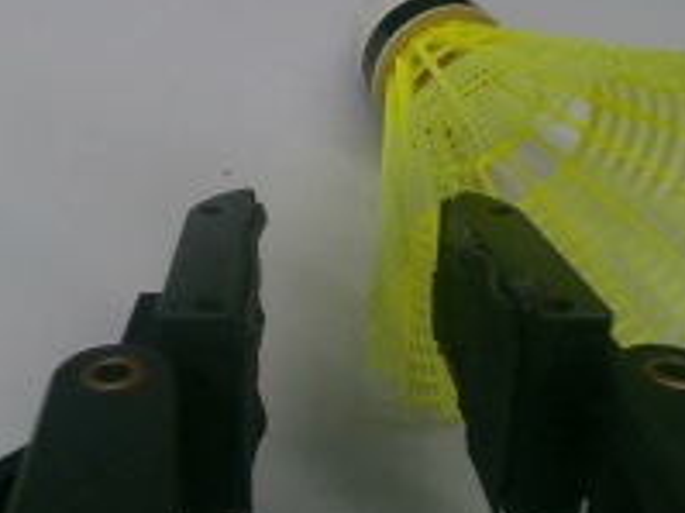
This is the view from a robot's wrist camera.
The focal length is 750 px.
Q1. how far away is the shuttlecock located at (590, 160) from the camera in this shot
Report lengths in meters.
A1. 0.122 meters

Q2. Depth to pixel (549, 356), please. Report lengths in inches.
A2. 2.8 inches

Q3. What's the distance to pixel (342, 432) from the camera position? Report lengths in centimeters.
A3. 12.1 centimeters

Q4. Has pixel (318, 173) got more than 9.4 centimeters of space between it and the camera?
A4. Yes

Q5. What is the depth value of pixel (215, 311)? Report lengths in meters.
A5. 0.072 meters

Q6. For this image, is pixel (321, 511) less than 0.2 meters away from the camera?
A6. Yes

